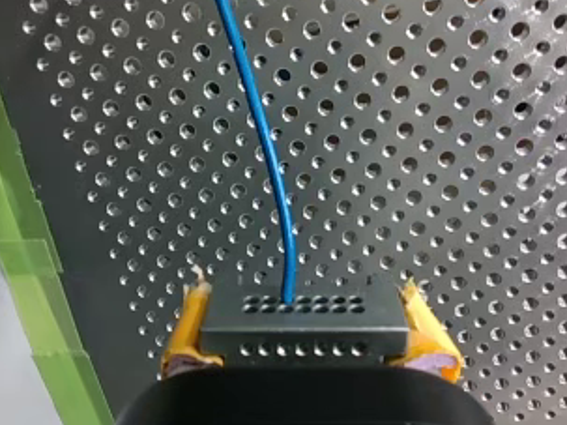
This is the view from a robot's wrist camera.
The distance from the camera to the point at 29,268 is 0.38 m.
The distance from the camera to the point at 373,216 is 0.33 m.
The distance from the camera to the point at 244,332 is 0.11 m.
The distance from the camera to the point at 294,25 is 0.29 m.
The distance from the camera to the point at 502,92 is 0.29 m.
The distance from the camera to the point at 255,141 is 0.32 m.
